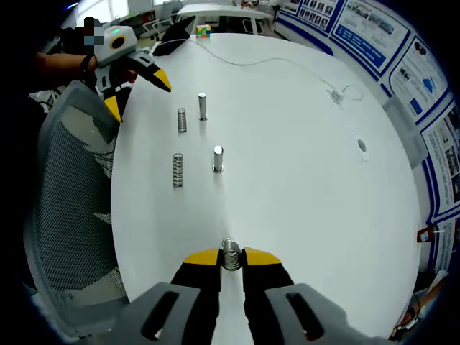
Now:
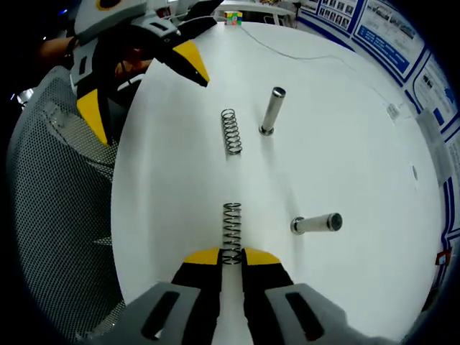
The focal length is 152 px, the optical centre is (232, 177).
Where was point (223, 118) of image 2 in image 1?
[180, 111]
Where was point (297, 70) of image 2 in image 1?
[241, 74]
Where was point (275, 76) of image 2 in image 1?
[220, 81]
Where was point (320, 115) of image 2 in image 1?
[246, 104]
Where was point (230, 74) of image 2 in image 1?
[189, 83]
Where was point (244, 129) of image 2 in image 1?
[191, 116]
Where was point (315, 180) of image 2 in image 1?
[232, 141]
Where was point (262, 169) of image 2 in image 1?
[198, 136]
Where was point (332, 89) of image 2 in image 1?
[267, 85]
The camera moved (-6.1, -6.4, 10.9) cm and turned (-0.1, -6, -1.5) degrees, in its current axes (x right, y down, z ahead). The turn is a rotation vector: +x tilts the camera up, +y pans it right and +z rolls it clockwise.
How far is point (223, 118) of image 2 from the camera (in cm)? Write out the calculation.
Same point in image 1: (180, 111)
Lens distortion: too large to triangulate
Depth ≈ 16.2 cm
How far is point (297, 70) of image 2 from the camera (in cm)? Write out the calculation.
Same point in image 1: (241, 74)
Lens distortion: too large to triangulate
Depth ≈ 21.5 cm
